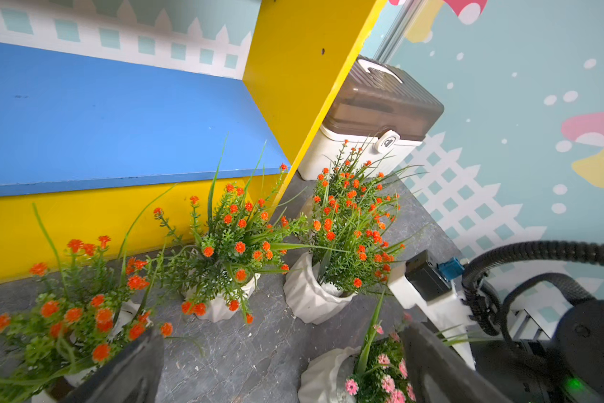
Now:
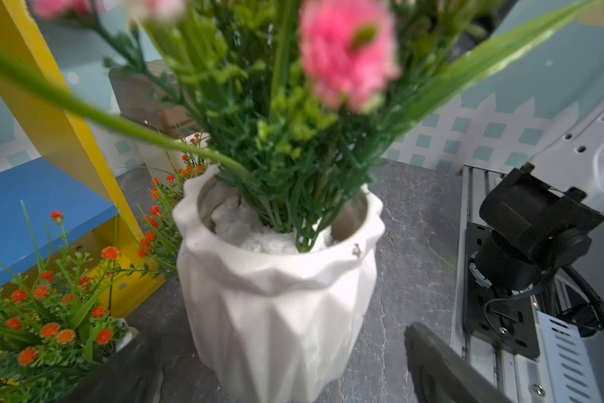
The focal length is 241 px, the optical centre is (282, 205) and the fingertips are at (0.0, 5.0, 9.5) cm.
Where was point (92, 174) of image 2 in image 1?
[293, 139]
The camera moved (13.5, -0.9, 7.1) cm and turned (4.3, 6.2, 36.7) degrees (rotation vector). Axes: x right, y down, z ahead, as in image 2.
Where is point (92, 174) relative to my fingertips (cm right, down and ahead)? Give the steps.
Match in image 1: (293, 139)
Lens distortion: small
Corrected for the turn = (293, 139) rotated by (-4.3, -6.2, -36.7) degrees = (233, 171)
Parallax in x = 233 - 92 = 141 px
Pixels from centre = 233 - 282 = -49 px
Depth = (focal length · move right - pixels from centre · move ahead) / parallax = (241 · 13.5 - (-49) · 7.1) / 141 = (3253.5 - (-347.9)) / 141 = 3601.4 / 141 = 25.5 cm
Right of the camera ≈ -20.2 cm
Down from the camera ≈ -3.0 cm
From the fingertips = (right, down, depth) - fingertips = (-20.2, -3.0, 25.5) - (0.0, 5.0, 9.5) = (-20.2, -8.0, 16.0) cm
Would the fingertips close on that exact spot? no
